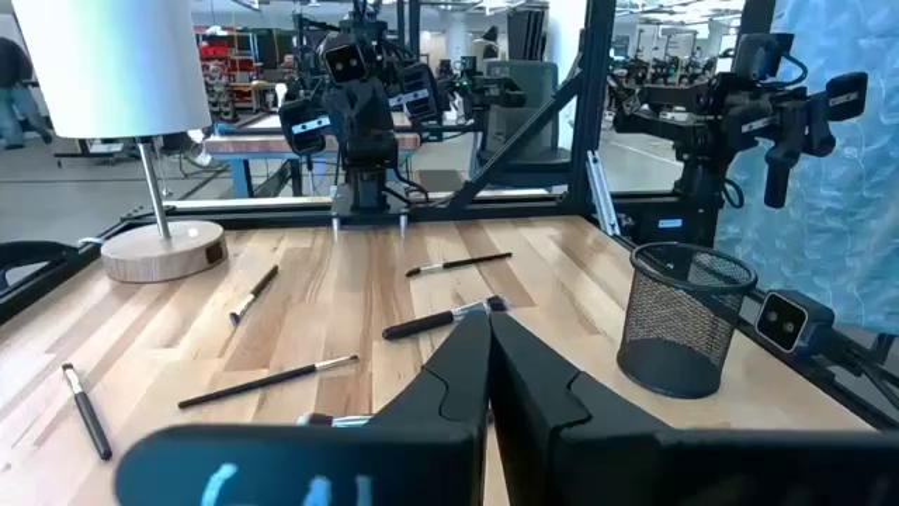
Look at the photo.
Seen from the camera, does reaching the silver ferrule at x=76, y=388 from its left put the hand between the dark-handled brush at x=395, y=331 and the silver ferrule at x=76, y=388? No
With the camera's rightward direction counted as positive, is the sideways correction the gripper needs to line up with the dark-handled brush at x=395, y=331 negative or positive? Negative
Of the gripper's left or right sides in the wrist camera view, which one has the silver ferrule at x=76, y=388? Left
